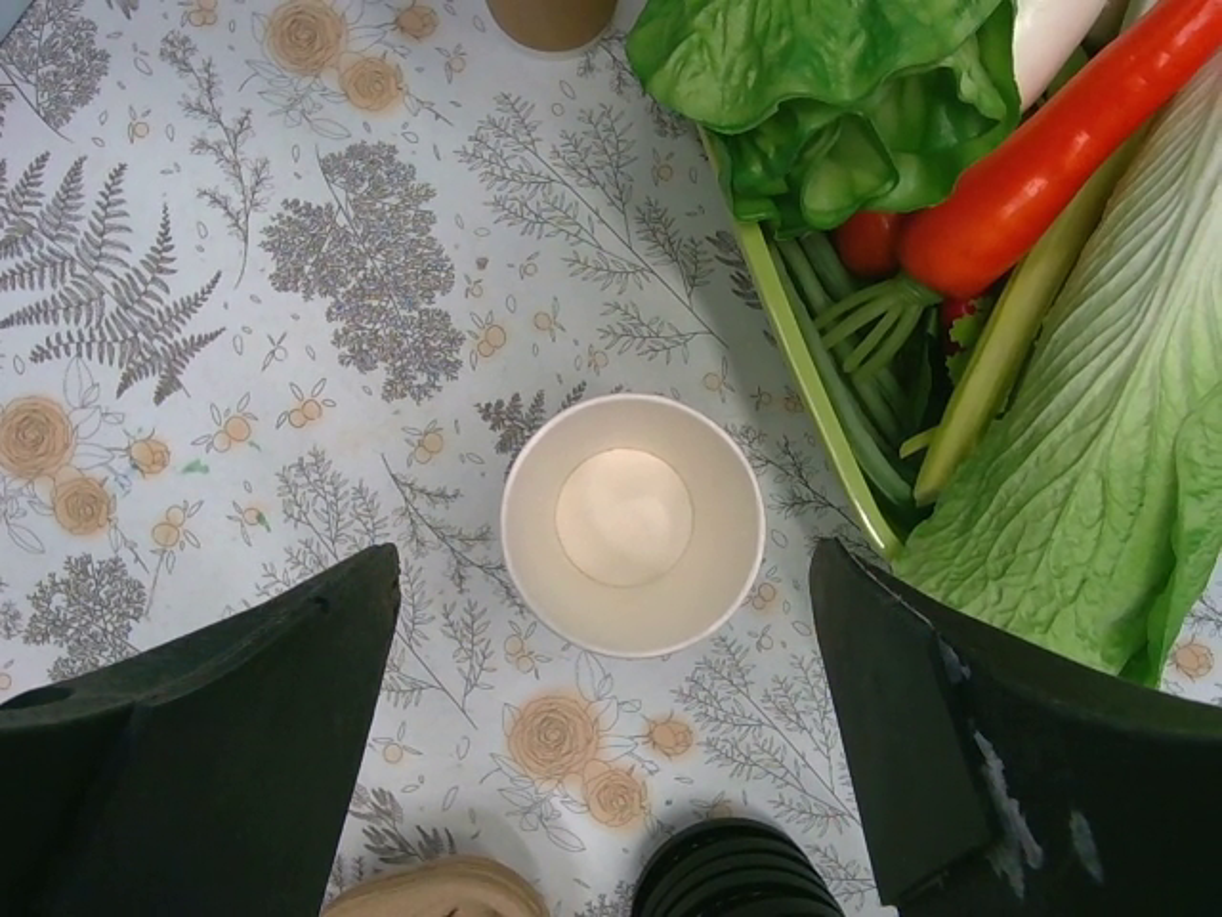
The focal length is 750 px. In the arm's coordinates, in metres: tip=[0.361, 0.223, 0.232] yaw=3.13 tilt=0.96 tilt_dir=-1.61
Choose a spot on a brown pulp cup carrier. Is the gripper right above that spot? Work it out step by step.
Brown pulp cup carrier: pixel (461, 887)
Where the gripper would land: (594, 545)
Gap right in the image: about -0.052 m
Gap up in the image: about -0.136 m
Image right, in the arm's axes = (cos(yaw), sin(yaw)) = (cos(3.13), sin(3.13)) = (-1.000, 0.012)
Image up, in the arm's axes = (-sin(yaw), cos(yaw)) = (-0.012, -1.000)
Move = gap right * image right + gap up * image up = -0.052 * (-1.000, 0.012) + (-0.136) * (-0.012, -1.000) = (0.054, 0.135) m
Goal = tip + move = (0.361, 0.223) + (0.054, 0.135) = (0.415, 0.358) m
Distance to move = sqrt(0.054^2 + 0.135^2) = 0.145 m
Lined up (within 0.02 m)? 0.145 >= 0.02, so no
